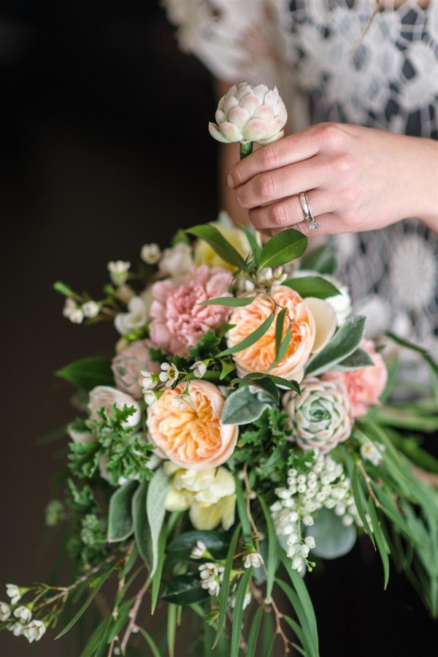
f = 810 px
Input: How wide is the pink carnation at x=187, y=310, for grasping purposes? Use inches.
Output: 2.3 in
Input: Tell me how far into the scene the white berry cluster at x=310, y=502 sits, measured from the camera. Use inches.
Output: 18.4 in
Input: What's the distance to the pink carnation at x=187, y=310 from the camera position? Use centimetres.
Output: 47.3 cm
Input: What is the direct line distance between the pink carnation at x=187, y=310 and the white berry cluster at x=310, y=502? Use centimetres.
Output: 13.2 cm
